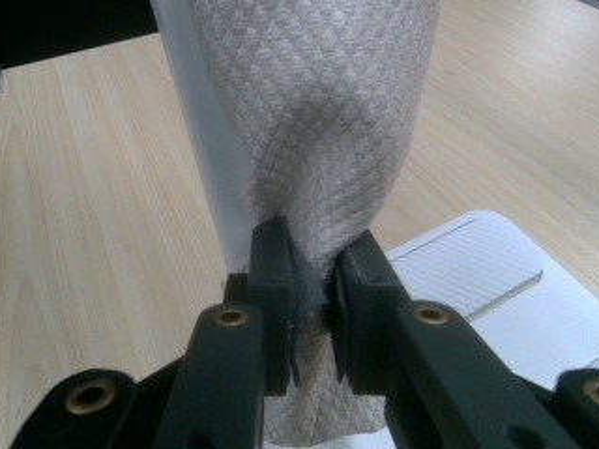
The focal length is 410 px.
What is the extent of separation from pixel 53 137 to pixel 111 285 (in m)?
0.143

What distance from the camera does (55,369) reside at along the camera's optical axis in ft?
0.569

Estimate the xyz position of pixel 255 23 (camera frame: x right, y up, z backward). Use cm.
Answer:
(-0.8, 3.5, -7.0)

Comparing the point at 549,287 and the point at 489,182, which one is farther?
the point at 489,182

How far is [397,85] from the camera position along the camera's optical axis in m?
0.079

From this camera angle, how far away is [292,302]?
0.076 meters

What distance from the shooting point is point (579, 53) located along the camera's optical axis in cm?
35.8

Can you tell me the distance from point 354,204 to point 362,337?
0.027 m

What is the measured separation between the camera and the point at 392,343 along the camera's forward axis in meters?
0.071

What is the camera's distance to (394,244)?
22.3cm

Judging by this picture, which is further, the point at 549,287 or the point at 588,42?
the point at 588,42

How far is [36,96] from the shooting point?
0.308 m

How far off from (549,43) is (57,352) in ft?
1.435

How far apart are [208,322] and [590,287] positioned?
0.702ft

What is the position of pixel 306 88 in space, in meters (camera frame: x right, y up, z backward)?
(0.001, 0.025, -0.074)

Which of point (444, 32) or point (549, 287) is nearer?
point (549, 287)

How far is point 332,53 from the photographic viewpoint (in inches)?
2.84

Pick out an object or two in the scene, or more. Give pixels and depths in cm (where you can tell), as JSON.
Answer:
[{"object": "stem", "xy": [197, 141]}, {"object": "beige quilted cloth", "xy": [324, 122], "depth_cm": 7.7}]
